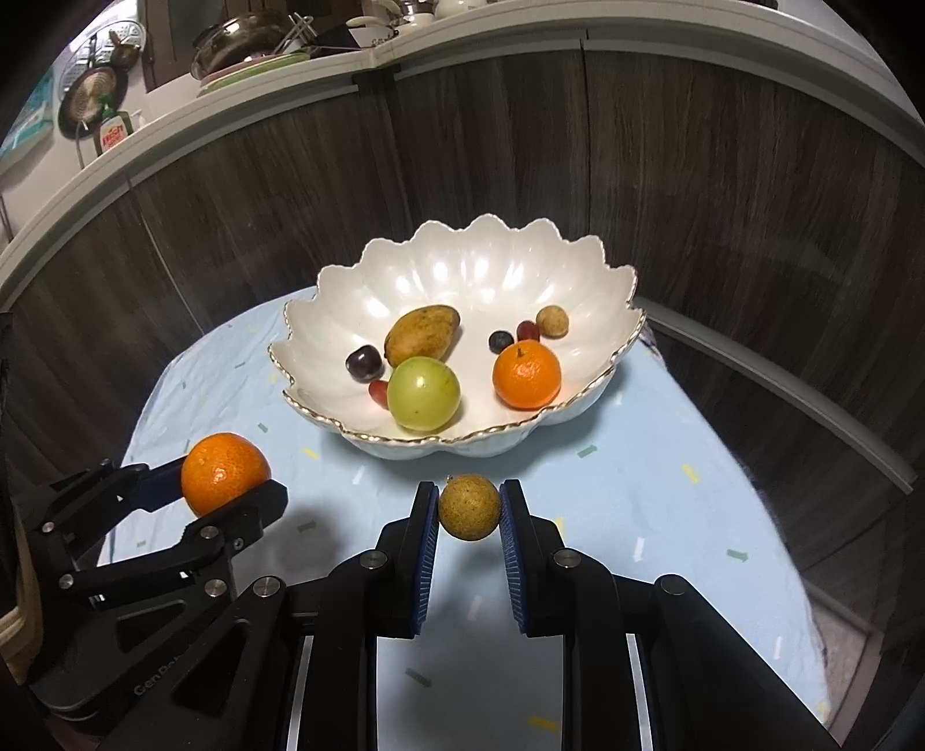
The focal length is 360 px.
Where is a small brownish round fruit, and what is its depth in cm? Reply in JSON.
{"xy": [470, 501], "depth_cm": 10.5}
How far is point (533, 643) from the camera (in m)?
0.149
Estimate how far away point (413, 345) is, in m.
0.257
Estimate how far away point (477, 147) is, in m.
0.419
